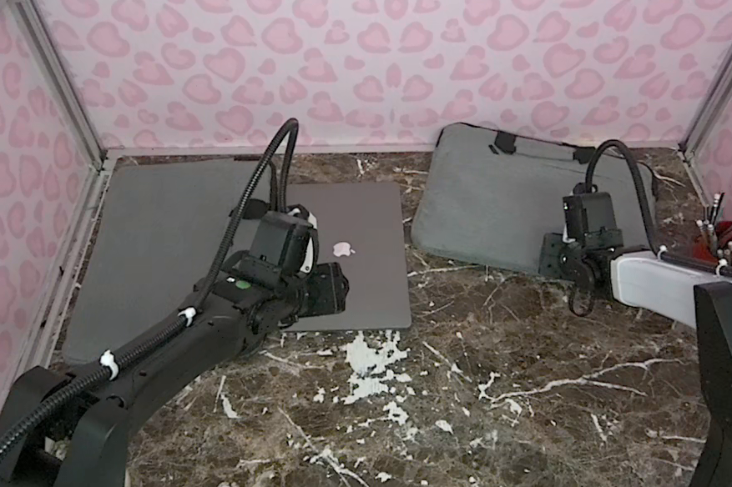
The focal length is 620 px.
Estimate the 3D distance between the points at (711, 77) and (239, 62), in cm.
86.6
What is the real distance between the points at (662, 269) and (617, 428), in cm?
33.5
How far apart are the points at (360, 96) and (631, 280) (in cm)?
63.9
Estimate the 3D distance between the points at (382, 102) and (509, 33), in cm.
26.1
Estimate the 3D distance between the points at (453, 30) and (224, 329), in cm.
70.4
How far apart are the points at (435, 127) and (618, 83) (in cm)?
34.6
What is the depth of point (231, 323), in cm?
60.1
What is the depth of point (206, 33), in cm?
107.4
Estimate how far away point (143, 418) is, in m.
0.501
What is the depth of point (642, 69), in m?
1.137
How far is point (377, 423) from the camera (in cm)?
89.3
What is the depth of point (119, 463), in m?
0.458
